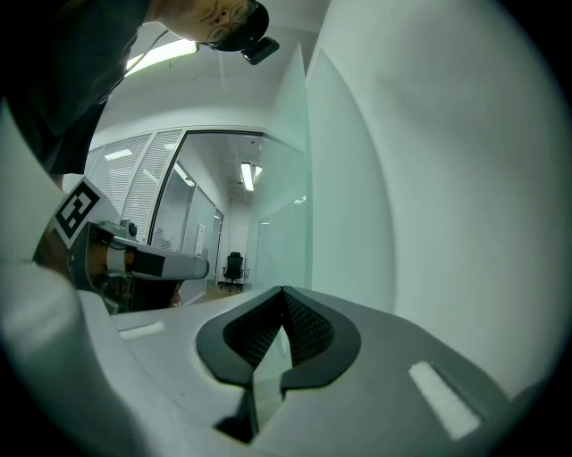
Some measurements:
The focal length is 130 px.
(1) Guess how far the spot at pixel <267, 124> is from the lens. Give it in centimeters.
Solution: It's roughly 124.5cm from the lens.
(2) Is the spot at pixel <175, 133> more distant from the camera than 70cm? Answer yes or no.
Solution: yes
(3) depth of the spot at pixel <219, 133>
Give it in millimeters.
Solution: The depth is 1146mm.
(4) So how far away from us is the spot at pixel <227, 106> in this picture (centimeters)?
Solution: 126.4cm, roughly.
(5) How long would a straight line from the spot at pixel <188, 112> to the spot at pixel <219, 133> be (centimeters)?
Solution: Just about 68.0cm.
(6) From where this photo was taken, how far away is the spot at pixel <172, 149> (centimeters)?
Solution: The depth is 98.5cm.
